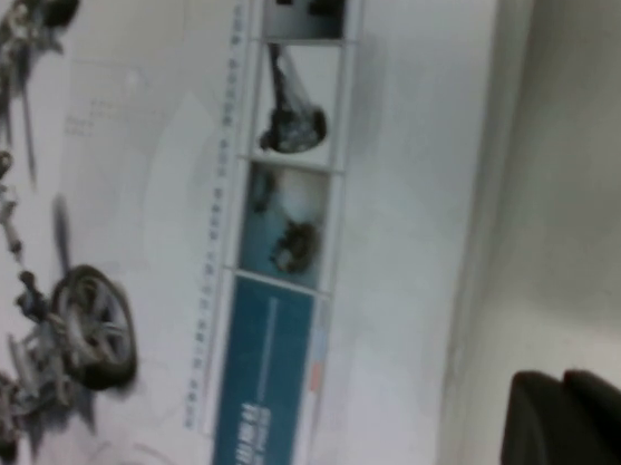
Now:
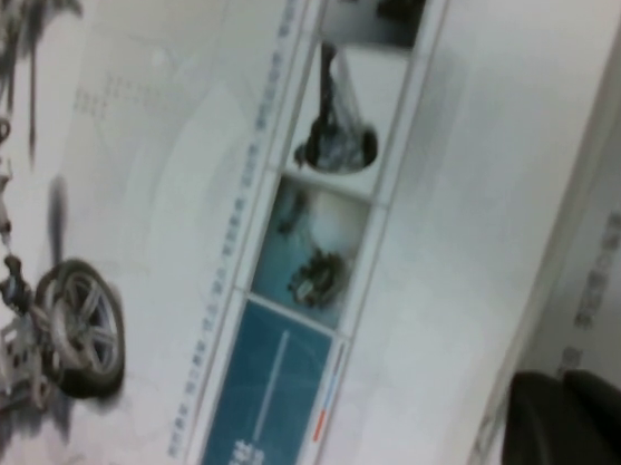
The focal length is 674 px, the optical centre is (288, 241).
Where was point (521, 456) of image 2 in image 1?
on the gripper
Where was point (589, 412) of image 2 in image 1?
on the gripper
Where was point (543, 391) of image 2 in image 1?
on the gripper
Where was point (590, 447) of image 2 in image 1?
on the gripper
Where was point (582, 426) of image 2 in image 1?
on the gripper
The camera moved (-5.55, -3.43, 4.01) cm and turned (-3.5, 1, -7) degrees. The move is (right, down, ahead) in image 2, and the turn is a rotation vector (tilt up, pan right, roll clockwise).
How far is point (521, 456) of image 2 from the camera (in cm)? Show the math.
Match in image 1: it moves with the camera, so can't triangulate
Depth ≈ 11.0 cm
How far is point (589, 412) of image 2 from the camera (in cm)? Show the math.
Match in image 1: it moves with the camera, so can't triangulate
Depth ≈ 9.9 cm
